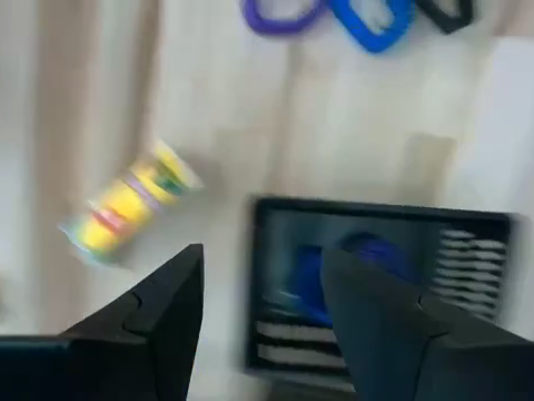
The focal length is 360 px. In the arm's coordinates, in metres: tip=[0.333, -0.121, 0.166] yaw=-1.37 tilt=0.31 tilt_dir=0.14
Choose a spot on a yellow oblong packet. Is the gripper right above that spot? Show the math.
Yellow oblong packet: pixel (160, 178)
Going straight down, the gripper lands at: (239, 222)
Gap right in the picture: about -0.053 m
Gap up in the picture: about 0.031 m
Picture right, in the arm's axes = (cos(yaw), sin(yaw)) = (cos(-1.37), sin(-1.37)) = (0.199, -0.980)
Picture up, in the arm's axes = (-sin(yaw), cos(yaw)) = (0.980, 0.199)
Move = gap right * picture right + gap up * picture up = -0.053 * (0.199, -0.980) + 0.031 * (0.980, 0.199) = (0.020, 0.058) m
Goal = tip + move = (0.333, -0.121) + (0.020, 0.058) = (0.353, -0.063) m
Length of the move = sqrt(0.020^2 + 0.058^2) = 0.061 m
Lined up (within 0.02 m)? 0.061 >= 0.02, so no
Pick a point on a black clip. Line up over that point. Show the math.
Black clip: pixel (450, 22)
Going straight down, the gripper lands at: (239, 222)
Gap right in the picture: about 0.133 m
Gap up in the picture: about 0.128 m
Picture right, in the arm's axes = (cos(yaw), sin(yaw)) = (cos(-1.37), sin(-1.37)) = (0.199, -0.980)
Picture up, in the arm's axes = (-sin(yaw), cos(yaw)) = (0.980, 0.199)
Move = gap right * picture right + gap up * picture up = 0.133 * (0.199, -0.980) + 0.128 * (0.980, 0.199) = (0.152, -0.105) m
Goal = tip + move = (0.333, -0.121) + (0.152, -0.105) = (0.485, -0.226) m
Length of the move = sqrt(0.152^2 + (-0.105)^2) = 0.185 m
Already lined up (within 0.02 m)? 0.185 >= 0.02, so no
